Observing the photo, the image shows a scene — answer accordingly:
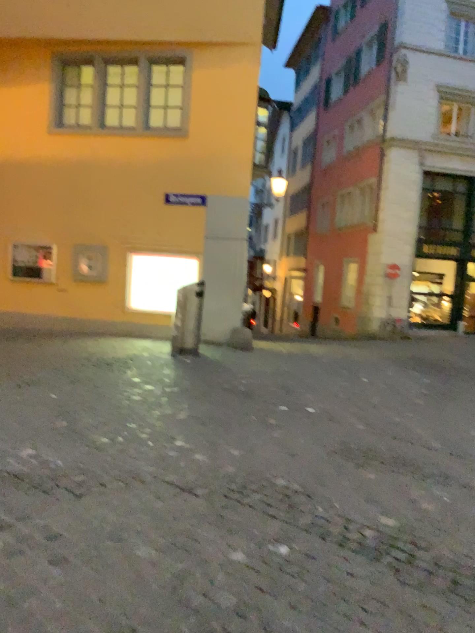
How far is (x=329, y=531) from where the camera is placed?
2717mm

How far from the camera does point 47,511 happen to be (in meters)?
2.77

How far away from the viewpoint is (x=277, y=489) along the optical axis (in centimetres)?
323

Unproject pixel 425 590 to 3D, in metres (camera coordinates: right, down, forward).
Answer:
(0.81, 1.20, 2.25)

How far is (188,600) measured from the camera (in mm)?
2076

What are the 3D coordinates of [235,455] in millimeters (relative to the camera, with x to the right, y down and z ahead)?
(-11, 1054, 3811)

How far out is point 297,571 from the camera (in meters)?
2.33

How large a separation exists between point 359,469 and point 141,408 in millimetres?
2127

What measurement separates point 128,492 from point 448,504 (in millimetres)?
1920

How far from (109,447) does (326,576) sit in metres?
2.00

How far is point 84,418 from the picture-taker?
4.47m

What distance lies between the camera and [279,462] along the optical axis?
146 inches

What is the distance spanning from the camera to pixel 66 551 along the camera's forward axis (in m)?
2.39

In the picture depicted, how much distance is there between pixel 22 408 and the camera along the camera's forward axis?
15.2 ft

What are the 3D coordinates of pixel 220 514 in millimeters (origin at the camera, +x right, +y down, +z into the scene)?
(-89, 1109, 2848)
